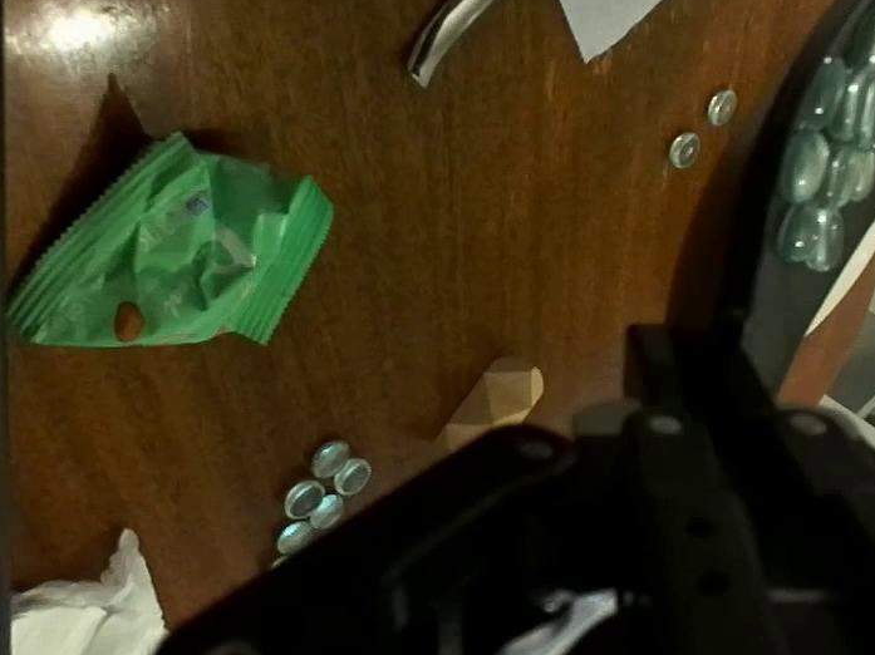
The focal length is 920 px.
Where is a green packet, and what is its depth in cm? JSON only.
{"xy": [176, 267], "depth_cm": 29.7}
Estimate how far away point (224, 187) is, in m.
0.30
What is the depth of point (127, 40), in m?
0.28
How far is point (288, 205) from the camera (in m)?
0.31
